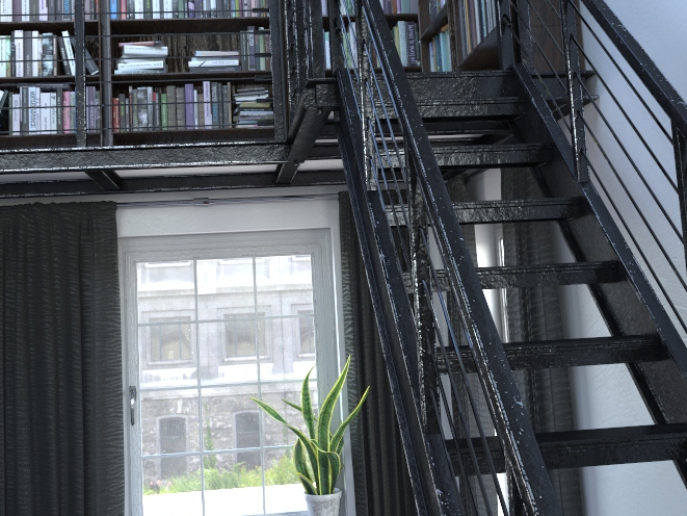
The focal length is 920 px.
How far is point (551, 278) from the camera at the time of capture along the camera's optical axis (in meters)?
2.24

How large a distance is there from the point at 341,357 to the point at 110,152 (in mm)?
1718

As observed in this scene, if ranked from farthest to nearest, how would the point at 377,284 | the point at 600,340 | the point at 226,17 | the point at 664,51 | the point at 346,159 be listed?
the point at 226,17
the point at 346,159
the point at 664,51
the point at 377,284
the point at 600,340

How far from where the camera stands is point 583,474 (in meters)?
3.36

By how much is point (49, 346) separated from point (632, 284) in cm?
330

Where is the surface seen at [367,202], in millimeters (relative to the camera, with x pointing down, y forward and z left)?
(-140, 2319, -60)

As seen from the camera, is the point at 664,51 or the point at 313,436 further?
the point at 313,436

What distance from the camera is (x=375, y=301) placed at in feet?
7.57

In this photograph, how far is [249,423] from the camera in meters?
5.01

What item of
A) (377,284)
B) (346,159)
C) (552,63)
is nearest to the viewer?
(377,284)

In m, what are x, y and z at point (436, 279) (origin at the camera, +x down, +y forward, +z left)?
(0.04, 1.69, -0.17)

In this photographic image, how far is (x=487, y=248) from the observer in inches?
185

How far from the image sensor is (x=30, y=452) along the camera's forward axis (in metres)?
4.64

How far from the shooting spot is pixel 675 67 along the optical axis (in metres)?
2.47

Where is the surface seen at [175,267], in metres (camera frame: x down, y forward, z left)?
(0.05, 5.00, 0.91)

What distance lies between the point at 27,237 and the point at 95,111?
0.73m

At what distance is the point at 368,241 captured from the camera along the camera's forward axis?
2.44 m

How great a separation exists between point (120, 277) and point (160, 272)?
8.5 inches

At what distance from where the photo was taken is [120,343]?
475 centimetres

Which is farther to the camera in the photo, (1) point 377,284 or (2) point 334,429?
(2) point 334,429

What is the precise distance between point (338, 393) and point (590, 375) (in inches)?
66.5

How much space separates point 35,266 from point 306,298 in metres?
1.43

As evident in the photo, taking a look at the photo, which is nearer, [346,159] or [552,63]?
[346,159]
